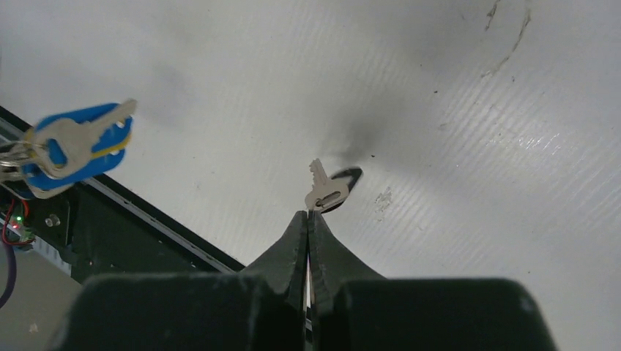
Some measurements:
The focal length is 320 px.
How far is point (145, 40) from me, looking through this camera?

It's about 22.6cm away.

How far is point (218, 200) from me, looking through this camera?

It's about 25.1cm away.

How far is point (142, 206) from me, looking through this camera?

It's about 28.9cm away.

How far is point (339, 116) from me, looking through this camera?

It's about 19.8cm away.

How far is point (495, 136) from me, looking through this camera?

It's about 17.3cm away.

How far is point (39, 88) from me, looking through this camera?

It's about 27.8cm away.

